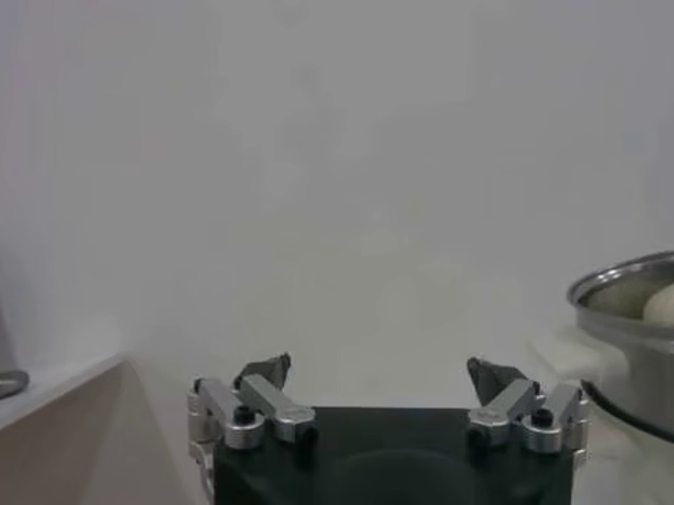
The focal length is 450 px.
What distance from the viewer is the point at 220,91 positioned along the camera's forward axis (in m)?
0.666

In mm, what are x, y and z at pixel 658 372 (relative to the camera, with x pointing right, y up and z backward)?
(191, -71, -256)

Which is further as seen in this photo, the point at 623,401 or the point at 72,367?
the point at 72,367

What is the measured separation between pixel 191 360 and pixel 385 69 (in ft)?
1.686

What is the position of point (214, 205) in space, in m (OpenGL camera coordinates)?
(-0.178, 0.069, -0.677)

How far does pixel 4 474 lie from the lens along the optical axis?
2.429 feet

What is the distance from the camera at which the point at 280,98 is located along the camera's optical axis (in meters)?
0.657

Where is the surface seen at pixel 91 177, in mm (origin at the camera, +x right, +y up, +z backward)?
(-366, 111, -695)

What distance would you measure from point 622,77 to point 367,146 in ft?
1.218

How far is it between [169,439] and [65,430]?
0.555ft

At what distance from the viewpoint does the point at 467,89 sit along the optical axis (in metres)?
0.631

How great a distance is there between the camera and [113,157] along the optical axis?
0.690m

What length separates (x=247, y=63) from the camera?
2.164ft

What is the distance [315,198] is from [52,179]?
15.72 inches

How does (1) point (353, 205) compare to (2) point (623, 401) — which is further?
(1) point (353, 205)

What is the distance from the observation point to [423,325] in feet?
2.142

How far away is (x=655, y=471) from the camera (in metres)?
0.269

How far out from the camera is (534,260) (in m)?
0.633

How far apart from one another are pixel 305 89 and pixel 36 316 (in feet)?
1.765

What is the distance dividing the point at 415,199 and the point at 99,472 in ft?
2.135
